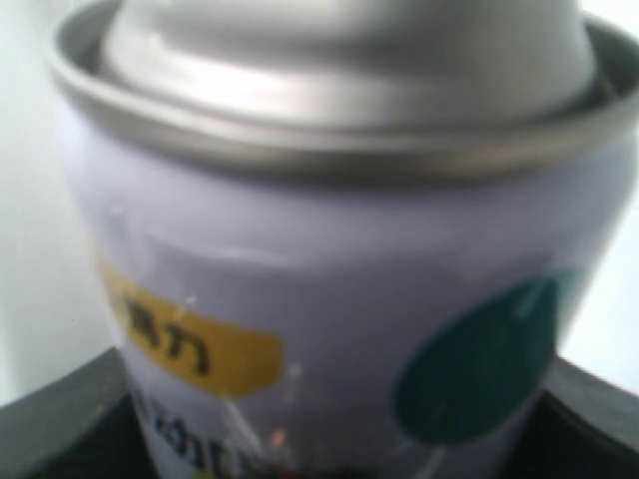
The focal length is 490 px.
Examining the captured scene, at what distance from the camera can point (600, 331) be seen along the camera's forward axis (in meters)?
0.182

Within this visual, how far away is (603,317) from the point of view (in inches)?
7.19

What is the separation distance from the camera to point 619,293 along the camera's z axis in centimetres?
18.0

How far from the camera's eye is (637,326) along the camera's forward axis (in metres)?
0.171
